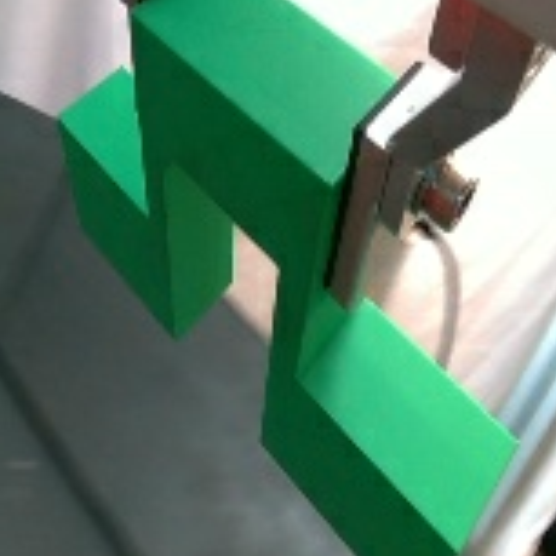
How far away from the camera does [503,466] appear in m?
0.141

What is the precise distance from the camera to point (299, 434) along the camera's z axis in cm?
15.7

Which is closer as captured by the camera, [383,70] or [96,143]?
[383,70]

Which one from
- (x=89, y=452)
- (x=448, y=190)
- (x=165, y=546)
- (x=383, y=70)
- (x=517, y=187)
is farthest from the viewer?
(x=517, y=187)

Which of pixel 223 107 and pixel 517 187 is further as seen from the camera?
pixel 517 187

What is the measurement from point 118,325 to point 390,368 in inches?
17.84

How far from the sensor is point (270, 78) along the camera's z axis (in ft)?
0.392

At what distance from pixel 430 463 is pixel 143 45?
9.9cm

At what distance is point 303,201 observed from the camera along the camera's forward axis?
0.112 metres

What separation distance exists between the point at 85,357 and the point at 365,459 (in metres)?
0.455

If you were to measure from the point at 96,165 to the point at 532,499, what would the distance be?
48.7 centimetres

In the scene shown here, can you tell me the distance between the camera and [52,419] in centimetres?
51.1

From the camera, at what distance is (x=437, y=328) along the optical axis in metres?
0.603

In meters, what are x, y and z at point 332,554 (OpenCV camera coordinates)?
(0.044, 0.172, 0.475)

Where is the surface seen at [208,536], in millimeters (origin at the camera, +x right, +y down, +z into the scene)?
(-59, 163, 474)

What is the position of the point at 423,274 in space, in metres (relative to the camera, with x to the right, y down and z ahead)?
(0.146, -0.003, 0.598)

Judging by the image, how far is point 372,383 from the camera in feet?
0.483

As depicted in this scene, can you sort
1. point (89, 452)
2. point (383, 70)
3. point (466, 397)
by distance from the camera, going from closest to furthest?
point (383, 70), point (466, 397), point (89, 452)

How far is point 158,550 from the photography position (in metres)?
0.465

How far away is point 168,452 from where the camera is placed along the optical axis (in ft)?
1.658

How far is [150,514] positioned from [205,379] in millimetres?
108

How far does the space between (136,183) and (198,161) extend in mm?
49
